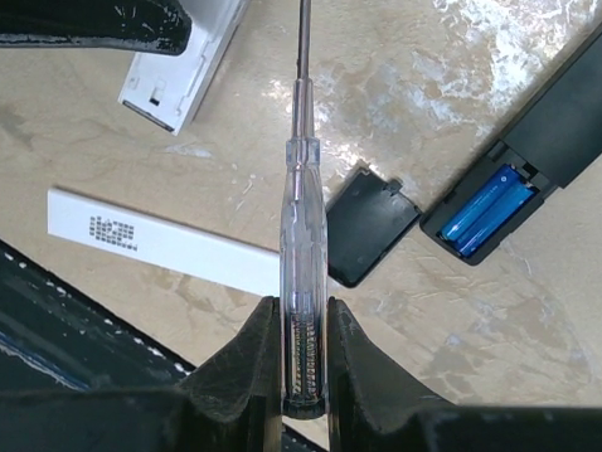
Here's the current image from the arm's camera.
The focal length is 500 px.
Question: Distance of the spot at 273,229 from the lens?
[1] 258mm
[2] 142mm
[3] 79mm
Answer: 1

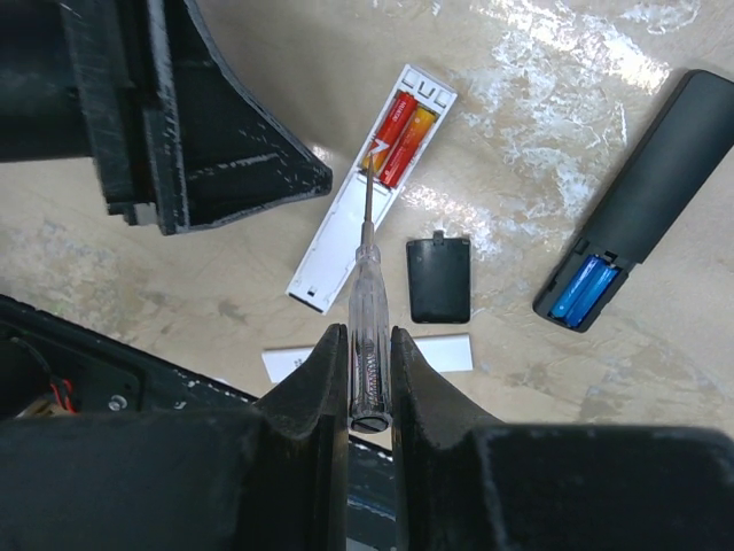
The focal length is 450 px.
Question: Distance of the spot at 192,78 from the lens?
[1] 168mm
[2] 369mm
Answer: 1

